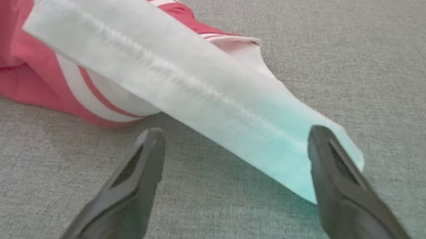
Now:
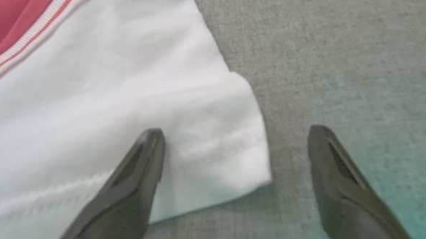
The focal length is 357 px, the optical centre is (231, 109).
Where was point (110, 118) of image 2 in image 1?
hidden
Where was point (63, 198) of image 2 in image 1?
out of view
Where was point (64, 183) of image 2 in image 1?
out of view
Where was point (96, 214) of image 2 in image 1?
on the gripper
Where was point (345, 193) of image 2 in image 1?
on the gripper
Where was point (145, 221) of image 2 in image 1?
on the gripper
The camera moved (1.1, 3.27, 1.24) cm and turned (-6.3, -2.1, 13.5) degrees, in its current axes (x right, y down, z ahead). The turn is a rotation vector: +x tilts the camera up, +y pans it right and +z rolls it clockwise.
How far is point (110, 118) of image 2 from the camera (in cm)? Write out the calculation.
In image 1: hidden, so can't triangulate
Estimated depth ≈ 11.2 cm
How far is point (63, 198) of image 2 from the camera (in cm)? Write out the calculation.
In image 1: out of view, so can't triangulate
Estimated depth ≈ 10.4 cm
